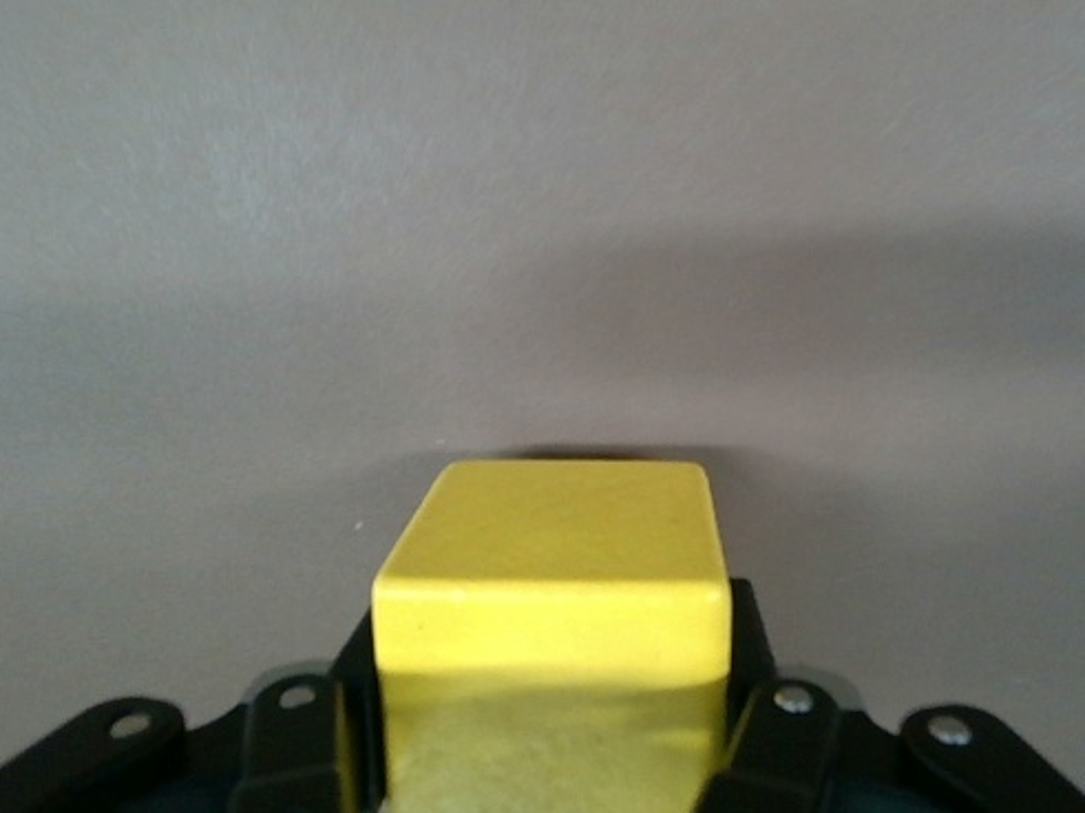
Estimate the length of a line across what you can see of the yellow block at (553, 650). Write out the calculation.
Physical size ~ 4.8 cm
Edge pixels: (376, 650), (728, 650)
Apparent size = 728 - 376 = 352 px
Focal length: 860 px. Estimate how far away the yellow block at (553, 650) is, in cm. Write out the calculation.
Distance from the camera = focal length * physical size / apparent size = 860 * 4.8 / 352 = 11.7 cm
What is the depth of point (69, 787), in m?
0.097
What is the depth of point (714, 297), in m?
0.166
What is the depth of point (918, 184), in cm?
16.1
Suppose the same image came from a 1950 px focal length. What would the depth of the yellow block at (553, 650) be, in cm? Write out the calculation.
Distance from the camera = focal length * physical size / apparent size = 1950 * 4.8 / 352 = 26.6 cm
